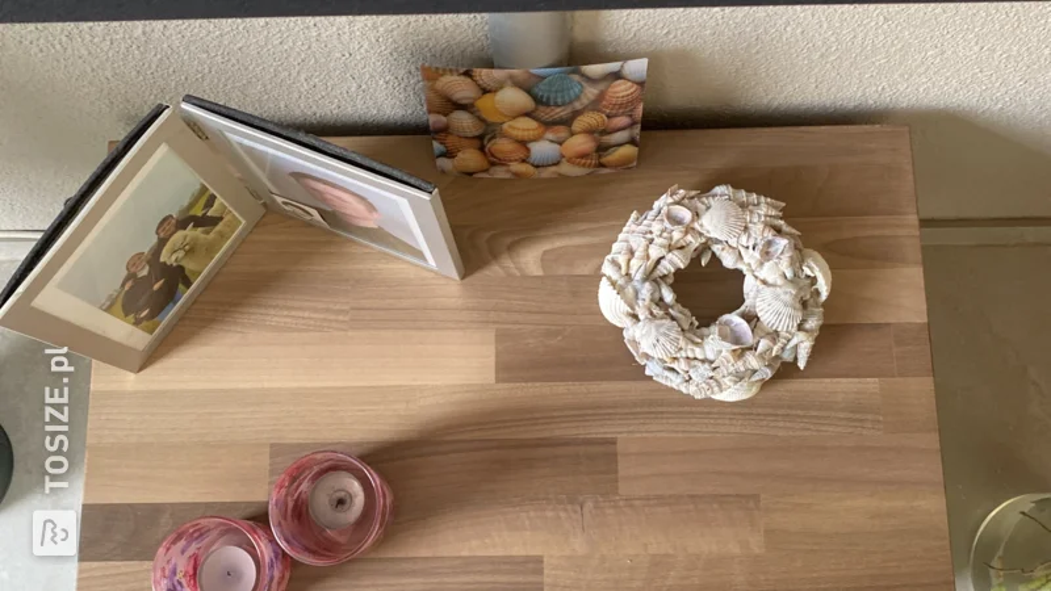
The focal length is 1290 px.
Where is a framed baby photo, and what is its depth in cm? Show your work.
Location: (331, 185)
Opposite edges: (184, 112), (460, 264)
Size in the image = sqrt((460 - 184)**2 + (264 - 112)**2) = 315 px
True size ~ 20.4 cm
Depth = focal length * true size / size in the image = 1290 * 20.4 / 315 = 83.5 cm
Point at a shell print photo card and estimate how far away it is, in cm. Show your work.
Location: (536, 120)
Opposite edges: (428, 122), (641, 114)
Size in the image = sqrt((641 - 428)**2 + (122 - 114)**2) = 213 px
True size ~ 14.6 cm
Depth = focal length * true size / size in the image = 1290 * 14.6 / 213 = 88.4 cm
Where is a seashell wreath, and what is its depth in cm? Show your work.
Location: (733, 332)
Opposite edges: (607, 256), (820, 325)
Size in the image = sqrt((820 - 607)**2 + (325 - 256)**2) = 224 px
True size ~ 15.3 cm
Depth = focal length * true size / size in the image = 1290 * 15.3 / 224 = 88.1 cm
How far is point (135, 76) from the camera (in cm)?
91.3
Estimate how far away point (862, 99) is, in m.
0.97
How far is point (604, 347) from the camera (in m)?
0.93
